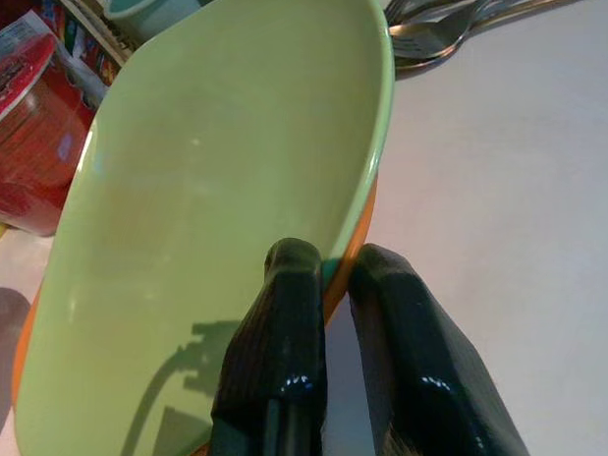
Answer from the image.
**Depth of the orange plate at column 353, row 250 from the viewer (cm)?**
9.4 centimeters

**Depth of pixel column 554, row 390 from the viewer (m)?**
0.121 meters

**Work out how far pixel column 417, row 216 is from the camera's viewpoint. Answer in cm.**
17.0 centimeters

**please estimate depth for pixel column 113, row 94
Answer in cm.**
24.4 centimeters

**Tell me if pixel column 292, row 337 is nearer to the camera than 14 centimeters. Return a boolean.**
true

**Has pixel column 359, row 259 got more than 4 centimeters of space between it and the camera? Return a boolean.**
true

